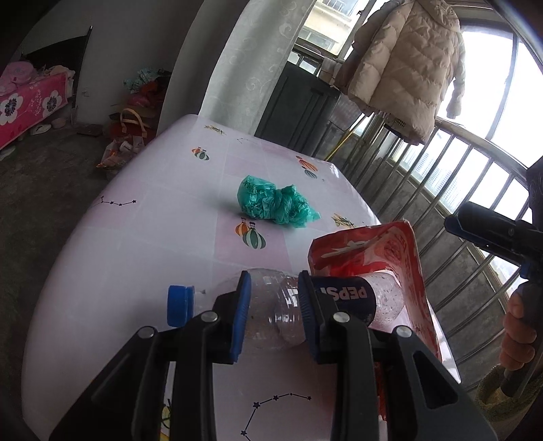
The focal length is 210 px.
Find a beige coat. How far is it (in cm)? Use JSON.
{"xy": [394, 78], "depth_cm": 61.2}
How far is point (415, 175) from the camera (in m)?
1.018
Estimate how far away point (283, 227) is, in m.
0.299
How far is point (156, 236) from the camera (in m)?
0.192
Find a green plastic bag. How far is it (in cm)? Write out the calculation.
Pixel: (259, 198)
Endpoints: (237, 193), (317, 211)
Size in pixels = √((317 - 237)² + (211 - 193)²) = 82 px
True size ≈ 11.2 cm
Distance from the camera = focal length × true size / size in pixels = 210 × 11.2 / 82 = 28.7 cm
